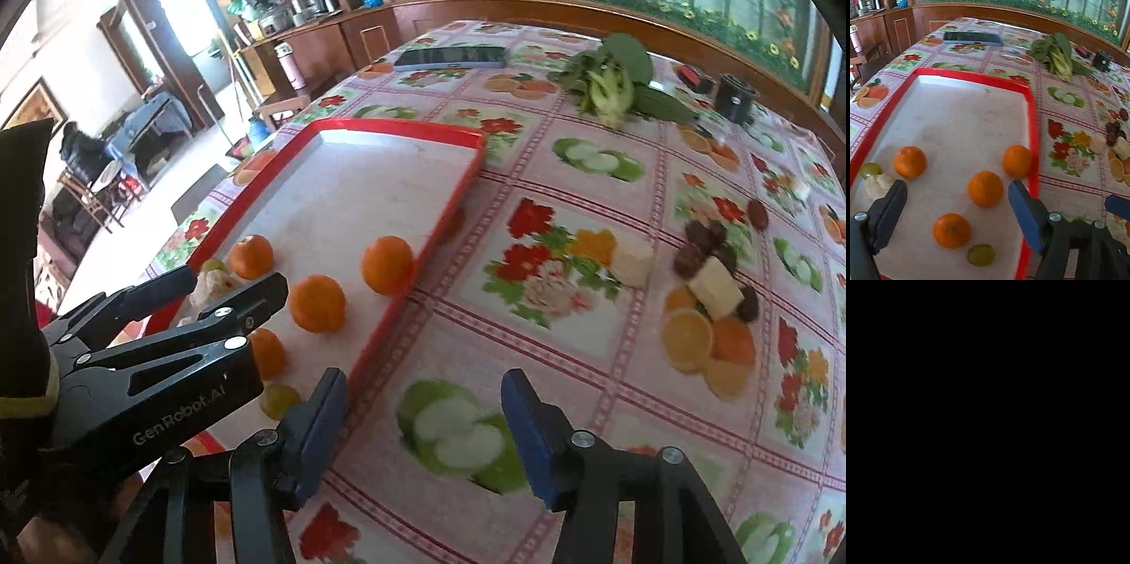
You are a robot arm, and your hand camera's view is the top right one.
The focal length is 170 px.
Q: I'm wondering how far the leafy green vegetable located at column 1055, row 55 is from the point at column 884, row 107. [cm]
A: That's roughly 37.4cm.
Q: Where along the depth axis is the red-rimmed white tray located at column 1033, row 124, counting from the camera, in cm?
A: 21.9cm, roughly.
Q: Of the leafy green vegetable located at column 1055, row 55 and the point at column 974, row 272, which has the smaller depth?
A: Pretty sure it's the point at column 974, row 272.
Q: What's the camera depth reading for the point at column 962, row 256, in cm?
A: About 13.5cm.
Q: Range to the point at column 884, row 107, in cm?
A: Close to 19.4cm.
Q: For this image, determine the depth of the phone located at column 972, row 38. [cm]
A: Roughly 40.3cm.
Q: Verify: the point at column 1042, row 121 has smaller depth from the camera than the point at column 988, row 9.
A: yes
